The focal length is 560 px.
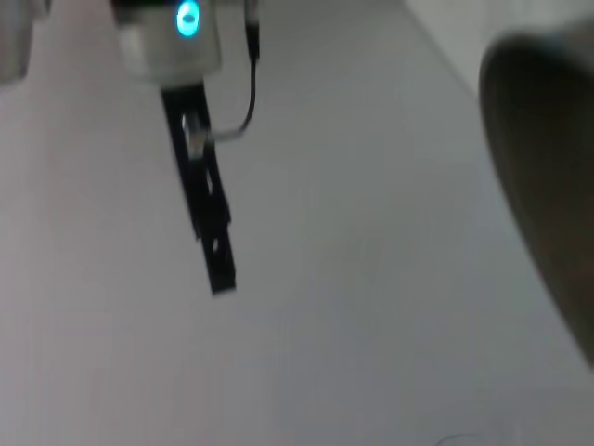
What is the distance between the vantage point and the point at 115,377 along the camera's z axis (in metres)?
0.328

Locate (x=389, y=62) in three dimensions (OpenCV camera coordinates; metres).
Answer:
(0.066, -0.109, 0.382)

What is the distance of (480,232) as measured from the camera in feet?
1.150

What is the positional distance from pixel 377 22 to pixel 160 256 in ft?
0.704

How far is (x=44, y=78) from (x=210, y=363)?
0.215 metres

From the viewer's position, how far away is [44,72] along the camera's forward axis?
0.374 metres

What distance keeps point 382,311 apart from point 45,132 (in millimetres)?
240

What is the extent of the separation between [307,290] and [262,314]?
0.031 meters

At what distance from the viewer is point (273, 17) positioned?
38.8cm

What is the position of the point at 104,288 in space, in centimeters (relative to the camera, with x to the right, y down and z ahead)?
(-11.2, 3.8, 34.1)

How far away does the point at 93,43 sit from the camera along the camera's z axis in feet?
1.245

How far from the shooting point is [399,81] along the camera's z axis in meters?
0.378

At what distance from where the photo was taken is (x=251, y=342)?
33.4 cm

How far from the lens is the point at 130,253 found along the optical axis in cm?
34.7

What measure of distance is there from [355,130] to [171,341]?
0.176 metres

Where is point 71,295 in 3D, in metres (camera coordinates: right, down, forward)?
(-0.131, 0.042, 0.340)

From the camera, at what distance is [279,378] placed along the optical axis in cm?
32.8

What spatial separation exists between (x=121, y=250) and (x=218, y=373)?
96 mm
